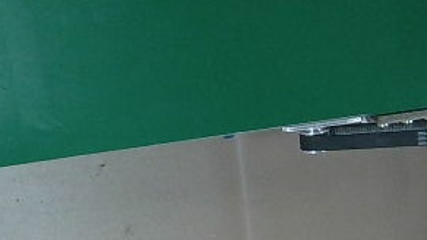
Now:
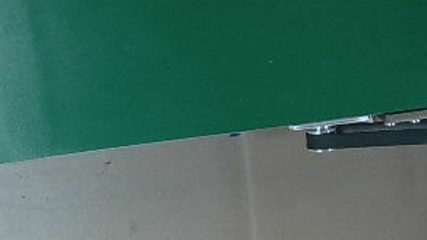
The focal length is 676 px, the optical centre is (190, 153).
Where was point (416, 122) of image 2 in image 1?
[408, 123]
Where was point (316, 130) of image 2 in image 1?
[309, 132]
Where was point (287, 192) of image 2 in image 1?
[282, 193]
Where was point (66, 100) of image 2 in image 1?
[59, 103]
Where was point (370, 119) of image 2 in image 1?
[363, 120]
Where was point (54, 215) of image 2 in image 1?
[49, 218]
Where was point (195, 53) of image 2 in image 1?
[187, 55]
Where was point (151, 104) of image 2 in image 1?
[144, 107]
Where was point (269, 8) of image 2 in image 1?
[261, 9]
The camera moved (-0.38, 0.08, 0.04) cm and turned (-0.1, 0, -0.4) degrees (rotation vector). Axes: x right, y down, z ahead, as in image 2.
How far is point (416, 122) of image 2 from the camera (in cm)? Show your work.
Match in image 1: (408, 123)
Lens distortion: small
Corrected for the turn = (408, 123) rotated by (0.1, 0, 0.4) degrees = (408, 123)
Disparity in x = 408 − 416 = -8 px, too small to triangulate
Depth ≈ 41.3 cm
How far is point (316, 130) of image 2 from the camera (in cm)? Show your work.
Match in image 1: (309, 132)
Lens distortion: small
Corrected for the turn = (309, 132) rotated by (0.1, 0, 0.4) degrees = (309, 132)
Disparity in x = 309 − 316 = -7 px, too small to triangulate
Depth ≈ 43.4 cm
